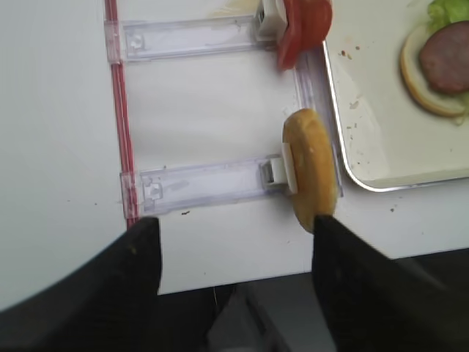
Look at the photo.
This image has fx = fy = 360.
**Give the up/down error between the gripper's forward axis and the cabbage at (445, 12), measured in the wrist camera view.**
7.4 cm up

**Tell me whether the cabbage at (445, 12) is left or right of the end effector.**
right

